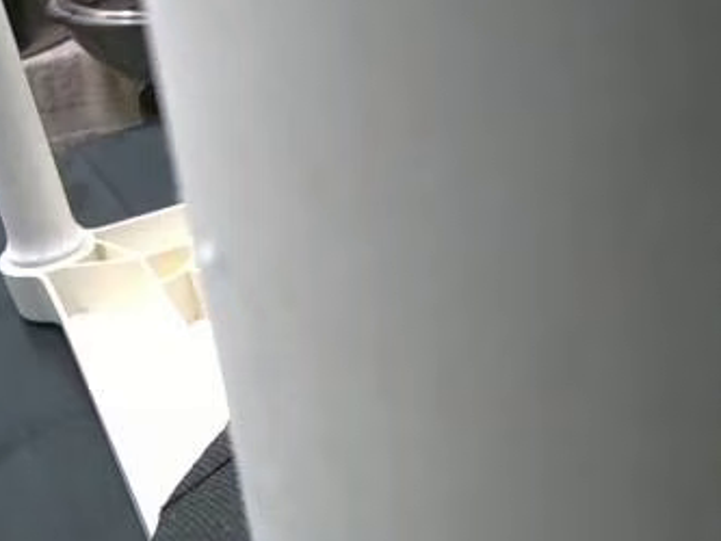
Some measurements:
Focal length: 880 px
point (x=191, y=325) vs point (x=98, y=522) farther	Point (x=191, y=325).
